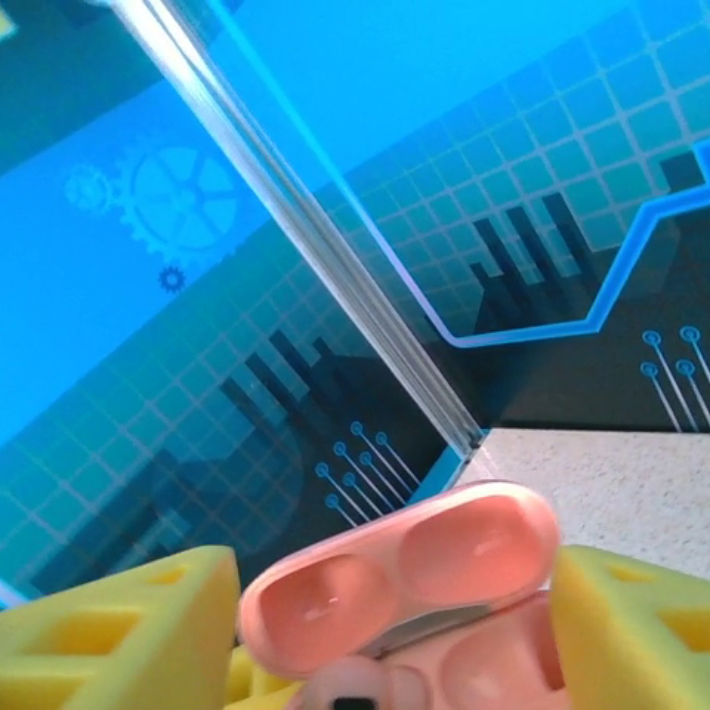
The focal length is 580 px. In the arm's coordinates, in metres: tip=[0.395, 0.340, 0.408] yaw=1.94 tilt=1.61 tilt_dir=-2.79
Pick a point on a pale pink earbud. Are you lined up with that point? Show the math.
Pale pink earbud: at (354, 688)
Where the gripper would land if lowered vertically: (451, 642)
Gap right in the picture ≈ -0.016 m
Gap up in the picture ≈ -0.006 m
Picture right, in the arm's axes = (cos(yaw), sin(yaw)) = (cos(1.94), sin(1.94)) = (-0.361, 0.933)
Picture up, in the arm's axes = (-sin(yaw), cos(yaw)) = (-0.933, -0.361)
Move = gap right × picture right + gap up × picture up = -0.016 × (-0.361, 0.933) + (-0.006) × (-0.933, -0.361) = (0.011, -0.013) m
Target = tip + move = (0.395, 0.340) + (0.011, -0.013) = (0.406, 0.327) m
Distance to move = √(0.011² + (-0.013)²) = 0.017 m
Lined up (within 0.02 m)? 0.017 < 0.02, so yes
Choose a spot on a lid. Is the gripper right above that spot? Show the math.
Lid: at (406, 571)
Where the gripper would land if lowered vertically: (451, 642)
Gap right in the picture ≈ -0.002 m
Gap up in the picture ≈ 0.008 m
Picture right, in the arm's axes = (cos(yaw), sin(yaw)) = (cos(1.94), sin(1.94)) = (-0.361, 0.933)
Picture up, in the arm's axes = (-sin(yaw), cos(yaw)) = (-0.933, -0.361)
Move = gap right × picture right + gap up × picture up = -0.002 × (-0.361, 0.933) + 0.008 × (-0.933, -0.361) = (-0.007, -0.005) m
Target = tip + move = (0.395, 0.340) + (-0.007, -0.005) = (0.388, 0.335) m
Distance to move = √((-0.007)² + (-0.005)²) = 0.009 m
Lined up (within 0.02 m)? 0.009 < 0.02, so yes
